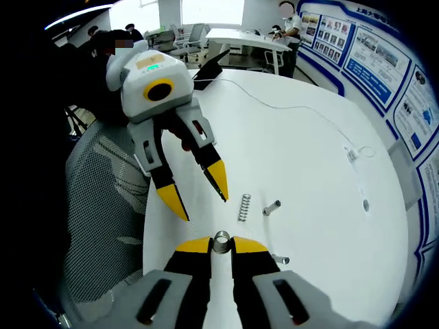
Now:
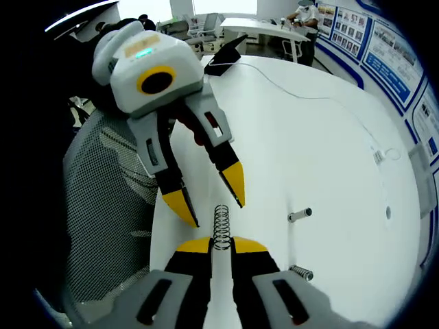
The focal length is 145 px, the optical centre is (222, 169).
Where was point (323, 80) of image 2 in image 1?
[300, 90]
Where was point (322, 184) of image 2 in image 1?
[294, 183]
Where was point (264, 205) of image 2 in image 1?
[242, 202]
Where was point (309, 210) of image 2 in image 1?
[278, 201]
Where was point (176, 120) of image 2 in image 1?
[165, 131]
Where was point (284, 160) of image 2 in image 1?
[258, 163]
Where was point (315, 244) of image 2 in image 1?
[291, 234]
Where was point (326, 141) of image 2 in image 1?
[298, 146]
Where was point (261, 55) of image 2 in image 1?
[243, 66]
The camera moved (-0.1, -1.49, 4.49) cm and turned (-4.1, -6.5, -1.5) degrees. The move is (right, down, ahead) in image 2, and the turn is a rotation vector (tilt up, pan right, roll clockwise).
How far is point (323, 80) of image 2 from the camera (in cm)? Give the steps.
In image 1: (300, 90)
Lens distortion: too large to triangulate
Depth ≈ 41.8 cm
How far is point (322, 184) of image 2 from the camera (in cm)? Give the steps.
In image 1: (294, 183)
Lens distortion: too large to triangulate
Depth ≈ 23.4 cm
